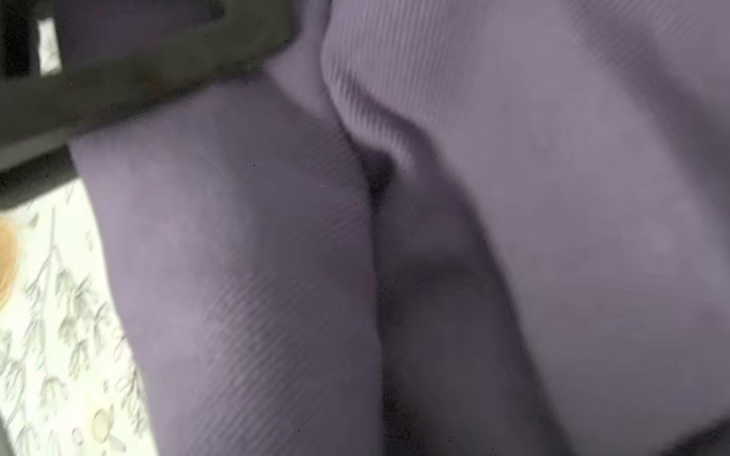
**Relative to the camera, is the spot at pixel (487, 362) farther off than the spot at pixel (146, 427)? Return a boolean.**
False

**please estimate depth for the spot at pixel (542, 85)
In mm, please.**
103

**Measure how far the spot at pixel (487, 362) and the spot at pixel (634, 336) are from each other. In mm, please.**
25

